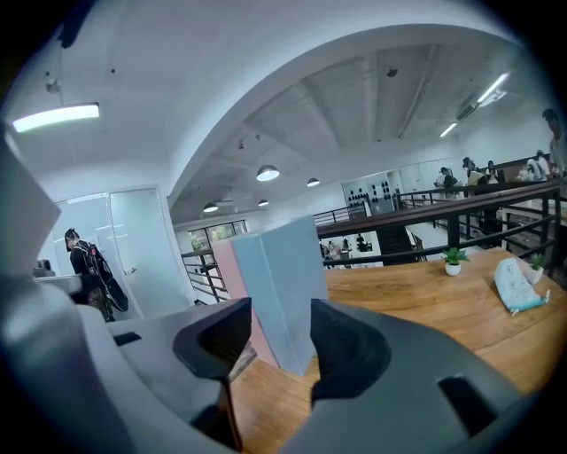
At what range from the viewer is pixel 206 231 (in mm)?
5905

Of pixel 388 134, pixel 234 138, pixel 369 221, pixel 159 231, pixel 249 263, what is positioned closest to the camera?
pixel 249 263

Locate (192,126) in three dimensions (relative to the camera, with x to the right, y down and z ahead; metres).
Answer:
(-1.131, -1.335, 1.221)

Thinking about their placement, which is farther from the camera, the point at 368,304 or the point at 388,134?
the point at 388,134

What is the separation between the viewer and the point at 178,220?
4.335m

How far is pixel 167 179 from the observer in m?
1.994

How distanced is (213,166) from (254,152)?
1.389 meters

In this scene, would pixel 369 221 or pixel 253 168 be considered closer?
pixel 369 221

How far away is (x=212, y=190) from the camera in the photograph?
17.318 ft

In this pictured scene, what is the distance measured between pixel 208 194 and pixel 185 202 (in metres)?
1.048

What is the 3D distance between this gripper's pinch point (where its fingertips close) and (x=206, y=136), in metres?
1.618

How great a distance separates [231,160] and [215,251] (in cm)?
450.7

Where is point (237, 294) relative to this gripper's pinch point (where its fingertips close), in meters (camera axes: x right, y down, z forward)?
(-0.075, 0.060, 0.118)

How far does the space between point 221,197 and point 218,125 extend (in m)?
5.139

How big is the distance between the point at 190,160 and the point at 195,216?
425.6 centimetres

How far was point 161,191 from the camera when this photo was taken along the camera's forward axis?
1.910 metres

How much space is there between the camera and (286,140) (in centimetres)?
375.8

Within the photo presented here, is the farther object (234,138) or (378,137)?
(378,137)

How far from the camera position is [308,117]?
2.892m

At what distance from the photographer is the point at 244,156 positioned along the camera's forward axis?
3837mm

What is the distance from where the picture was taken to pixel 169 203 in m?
2.328

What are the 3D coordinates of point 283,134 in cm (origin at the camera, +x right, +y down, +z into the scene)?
(2.3, -289.4, 340.8)

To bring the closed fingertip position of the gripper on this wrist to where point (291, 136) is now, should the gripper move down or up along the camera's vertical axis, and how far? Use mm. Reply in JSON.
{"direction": "up", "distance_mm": 3028}

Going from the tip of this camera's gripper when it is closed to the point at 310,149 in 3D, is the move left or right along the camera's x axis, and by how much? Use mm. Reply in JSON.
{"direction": "right", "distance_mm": 1074}

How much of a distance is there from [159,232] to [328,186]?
6.587 meters

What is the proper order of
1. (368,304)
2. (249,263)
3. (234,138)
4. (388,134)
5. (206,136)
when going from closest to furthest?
(249,263), (368,304), (206,136), (234,138), (388,134)

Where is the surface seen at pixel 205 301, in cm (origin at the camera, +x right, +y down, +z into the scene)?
(-141.7, 123.5, 208.3)
